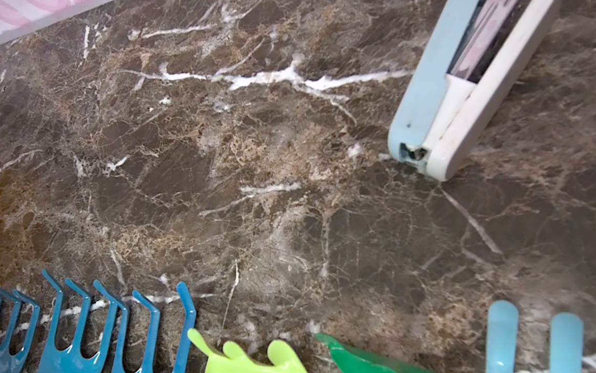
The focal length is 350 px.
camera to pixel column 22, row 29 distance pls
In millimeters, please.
~473 mm
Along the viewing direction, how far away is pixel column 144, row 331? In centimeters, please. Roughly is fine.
~25 cm
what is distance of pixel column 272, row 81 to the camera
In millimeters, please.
~273 mm
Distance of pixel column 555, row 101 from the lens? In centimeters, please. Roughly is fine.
~19 cm
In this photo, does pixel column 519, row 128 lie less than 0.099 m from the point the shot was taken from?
no
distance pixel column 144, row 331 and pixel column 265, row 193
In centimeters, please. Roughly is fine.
~14 cm
